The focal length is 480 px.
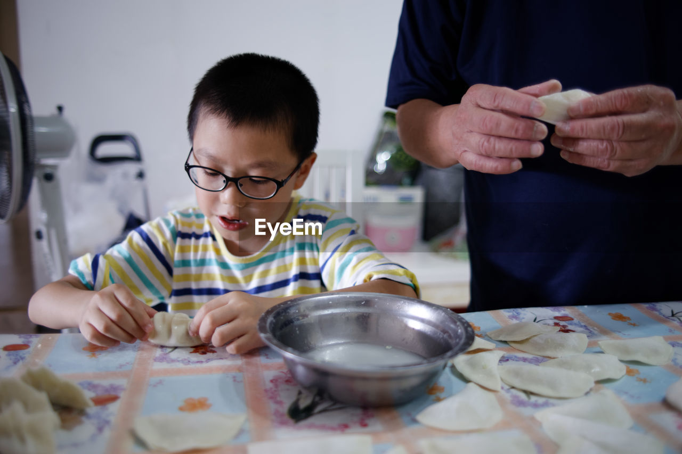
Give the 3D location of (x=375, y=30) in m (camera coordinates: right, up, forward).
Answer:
(0.19, 1.07, 2.61)

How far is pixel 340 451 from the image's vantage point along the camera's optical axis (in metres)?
0.50

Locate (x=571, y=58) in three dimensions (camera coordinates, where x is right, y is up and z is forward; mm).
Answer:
(475, 347, 983)

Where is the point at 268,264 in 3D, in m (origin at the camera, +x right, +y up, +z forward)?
(-0.17, -0.09, 1.12)

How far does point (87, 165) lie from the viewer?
238 centimetres

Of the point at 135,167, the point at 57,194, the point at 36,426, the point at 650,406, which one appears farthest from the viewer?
the point at 135,167

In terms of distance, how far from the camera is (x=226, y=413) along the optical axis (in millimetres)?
573

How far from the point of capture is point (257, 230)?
3.56 feet

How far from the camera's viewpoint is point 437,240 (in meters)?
2.72

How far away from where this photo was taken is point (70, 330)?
1.38 m

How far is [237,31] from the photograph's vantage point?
2479 mm

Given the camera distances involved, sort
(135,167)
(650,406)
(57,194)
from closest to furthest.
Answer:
1. (650,406)
2. (57,194)
3. (135,167)

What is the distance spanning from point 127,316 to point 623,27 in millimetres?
1056

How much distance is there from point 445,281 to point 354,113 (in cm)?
106

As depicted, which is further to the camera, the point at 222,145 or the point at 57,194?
the point at 57,194

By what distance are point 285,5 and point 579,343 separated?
7.52 ft

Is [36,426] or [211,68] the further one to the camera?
[211,68]

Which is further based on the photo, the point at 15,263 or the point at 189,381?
the point at 15,263

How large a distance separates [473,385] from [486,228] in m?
0.56

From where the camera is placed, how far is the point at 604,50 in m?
0.96

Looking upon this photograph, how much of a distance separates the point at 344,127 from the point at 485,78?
1.68 m

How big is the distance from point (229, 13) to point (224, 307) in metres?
2.15

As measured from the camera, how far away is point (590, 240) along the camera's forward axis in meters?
1.04
